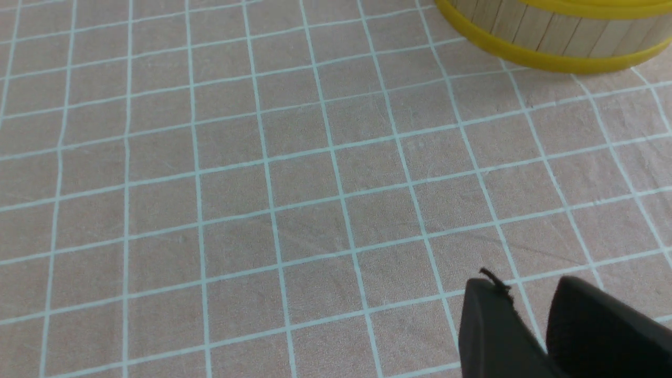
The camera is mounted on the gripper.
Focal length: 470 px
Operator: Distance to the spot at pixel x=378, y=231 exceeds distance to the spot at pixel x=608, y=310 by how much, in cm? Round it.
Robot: 22
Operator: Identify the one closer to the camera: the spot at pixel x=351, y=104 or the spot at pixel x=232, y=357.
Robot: spot at pixel x=232, y=357
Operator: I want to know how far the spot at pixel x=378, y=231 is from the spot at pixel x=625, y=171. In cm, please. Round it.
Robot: 17
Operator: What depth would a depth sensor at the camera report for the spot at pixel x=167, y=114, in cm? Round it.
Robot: 36
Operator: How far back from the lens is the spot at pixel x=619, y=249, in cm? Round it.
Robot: 30
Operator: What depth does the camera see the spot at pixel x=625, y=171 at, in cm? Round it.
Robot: 33
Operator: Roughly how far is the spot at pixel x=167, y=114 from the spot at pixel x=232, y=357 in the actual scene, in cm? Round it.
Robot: 19
